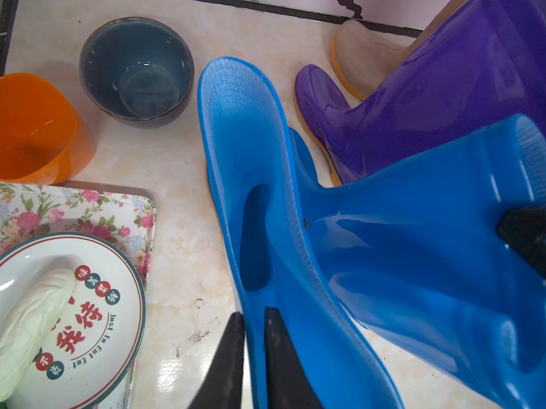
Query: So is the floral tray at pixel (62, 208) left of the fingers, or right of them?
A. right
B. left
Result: B
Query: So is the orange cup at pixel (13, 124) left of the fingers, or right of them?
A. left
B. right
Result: A
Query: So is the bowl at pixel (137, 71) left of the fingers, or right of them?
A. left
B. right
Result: A
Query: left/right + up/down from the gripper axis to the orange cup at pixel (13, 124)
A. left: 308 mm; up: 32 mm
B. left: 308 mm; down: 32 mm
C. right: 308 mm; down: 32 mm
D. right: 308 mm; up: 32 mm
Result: A
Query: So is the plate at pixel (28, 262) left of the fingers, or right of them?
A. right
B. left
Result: B
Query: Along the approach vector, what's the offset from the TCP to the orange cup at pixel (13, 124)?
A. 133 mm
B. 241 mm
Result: B
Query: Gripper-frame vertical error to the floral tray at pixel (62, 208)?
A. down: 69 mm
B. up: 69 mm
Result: A
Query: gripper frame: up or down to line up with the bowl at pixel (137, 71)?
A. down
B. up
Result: B
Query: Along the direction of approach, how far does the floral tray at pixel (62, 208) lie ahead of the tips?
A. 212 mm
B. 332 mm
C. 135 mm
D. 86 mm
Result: A
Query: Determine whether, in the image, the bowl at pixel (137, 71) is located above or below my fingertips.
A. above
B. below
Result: A
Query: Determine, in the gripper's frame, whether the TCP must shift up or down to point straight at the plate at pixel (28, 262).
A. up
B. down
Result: B
